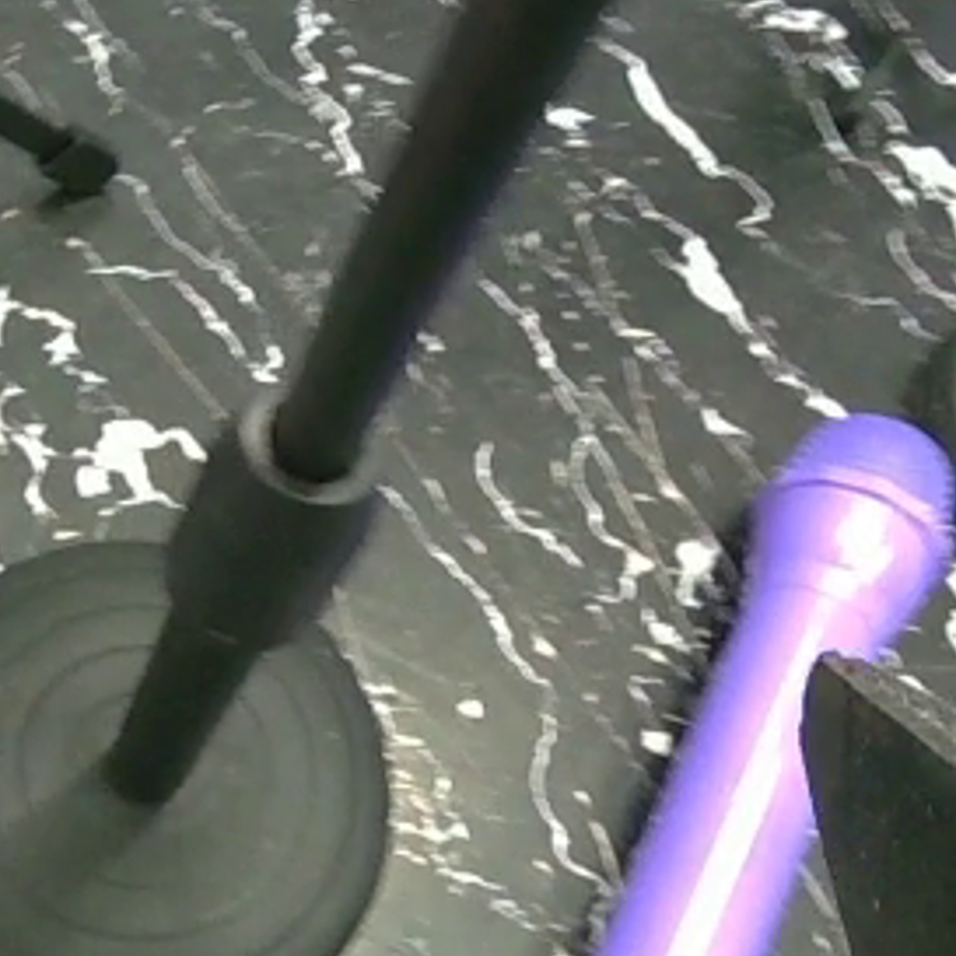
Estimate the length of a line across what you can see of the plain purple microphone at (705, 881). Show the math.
Real size ≈ 3.3 cm
Edges: (638, 852), (782, 915)
Size in pixels = √((782 - 638)² + (915 - 852)²) = 157 px
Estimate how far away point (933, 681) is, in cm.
37.5
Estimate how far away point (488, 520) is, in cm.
35.3
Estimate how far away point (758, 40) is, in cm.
48.8
